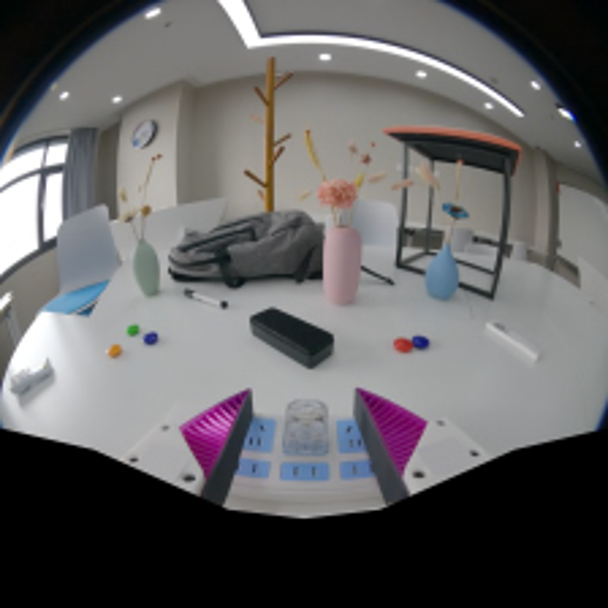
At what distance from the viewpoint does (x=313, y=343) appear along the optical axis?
1.016 ft

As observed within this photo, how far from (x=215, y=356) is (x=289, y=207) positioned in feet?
8.05

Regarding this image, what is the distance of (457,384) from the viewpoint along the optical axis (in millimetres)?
257

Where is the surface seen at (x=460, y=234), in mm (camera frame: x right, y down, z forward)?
(1529, -671, 1892)

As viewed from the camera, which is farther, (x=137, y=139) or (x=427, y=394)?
(x=137, y=139)

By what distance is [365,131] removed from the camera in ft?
6.76

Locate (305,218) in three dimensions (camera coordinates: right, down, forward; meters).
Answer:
(0.003, -0.225, 0.604)

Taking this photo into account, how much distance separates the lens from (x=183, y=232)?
1379 mm

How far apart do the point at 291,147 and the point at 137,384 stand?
2.66 meters

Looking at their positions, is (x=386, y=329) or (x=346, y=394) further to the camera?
(x=386, y=329)

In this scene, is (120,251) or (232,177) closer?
(120,251)

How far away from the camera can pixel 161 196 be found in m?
2.07

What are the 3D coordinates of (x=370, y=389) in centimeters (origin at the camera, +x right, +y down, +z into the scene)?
(8.1, 10.5, 26.8)

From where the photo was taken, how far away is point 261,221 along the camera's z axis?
24.39 inches

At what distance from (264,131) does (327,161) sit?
2.607ft

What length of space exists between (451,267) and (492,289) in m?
0.20

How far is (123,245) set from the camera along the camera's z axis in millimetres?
1296

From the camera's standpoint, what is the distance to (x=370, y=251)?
0.93m

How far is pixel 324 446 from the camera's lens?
150mm

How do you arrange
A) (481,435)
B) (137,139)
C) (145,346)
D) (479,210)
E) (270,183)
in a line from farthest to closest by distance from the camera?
(479,210) → (137,139) → (270,183) → (145,346) → (481,435)

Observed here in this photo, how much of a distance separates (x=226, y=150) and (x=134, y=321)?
2.58 metres

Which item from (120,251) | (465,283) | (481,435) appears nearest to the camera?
(481,435)

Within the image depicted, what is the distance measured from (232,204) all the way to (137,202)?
47.74 inches
